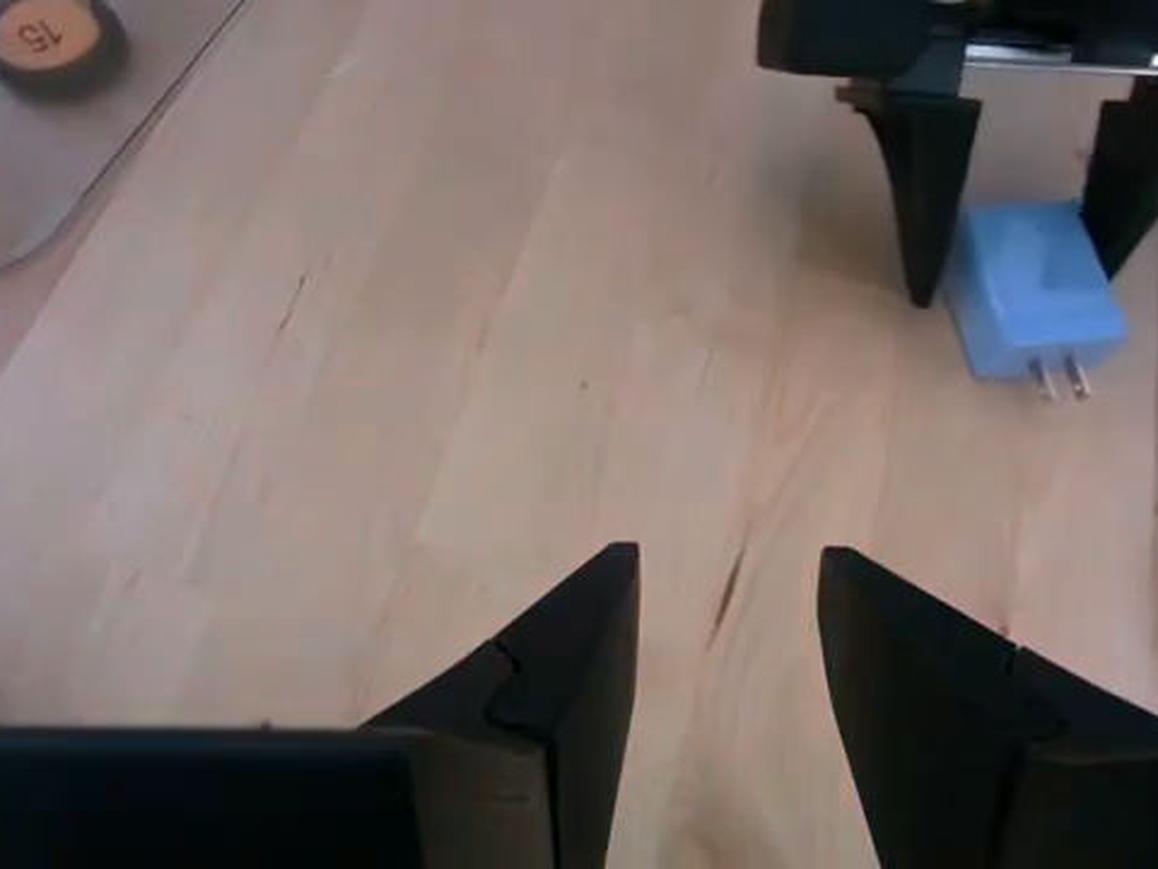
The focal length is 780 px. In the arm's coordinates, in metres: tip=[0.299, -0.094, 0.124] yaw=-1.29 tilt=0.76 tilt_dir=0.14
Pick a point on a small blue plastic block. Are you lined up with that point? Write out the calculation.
Small blue plastic block: pixel (1028, 293)
Where the gripper would land if lowered vertically: (631, 680)
Error right in the picture ≈ 0.129 m
Error up in the picture ≈ 0.122 m
Picture right, in the arm's axes = (cos(yaw), sin(yaw)) = (cos(-1.29), sin(-1.29)) = (0.277, -0.961)
Picture up, in the arm's axes = (-sin(yaw), cos(yaw)) = (0.961, 0.277)
Move = error right × picture right + error up × picture up = 0.129 × (0.277, -0.961) + 0.122 × (0.961, 0.277) = (0.153, -0.090) m
Target = tip + move = (0.299, -0.094) + (0.153, -0.090) = (0.452, -0.184) m
Length of the move = √(0.153² + (-0.090)²) = 0.178 m
Lined up (within 0.02 m)? 0.178 ≥ 0.02, so no
